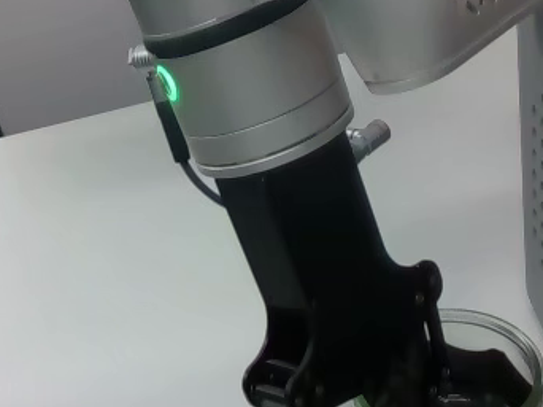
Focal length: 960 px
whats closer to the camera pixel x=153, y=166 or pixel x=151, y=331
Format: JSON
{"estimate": "pixel x=151, y=331"}
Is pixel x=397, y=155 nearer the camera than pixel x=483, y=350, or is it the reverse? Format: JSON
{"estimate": "pixel x=483, y=350"}
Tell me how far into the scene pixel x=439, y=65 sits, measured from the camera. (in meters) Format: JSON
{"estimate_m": 0.285}
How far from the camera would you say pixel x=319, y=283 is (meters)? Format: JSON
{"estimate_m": 0.328}
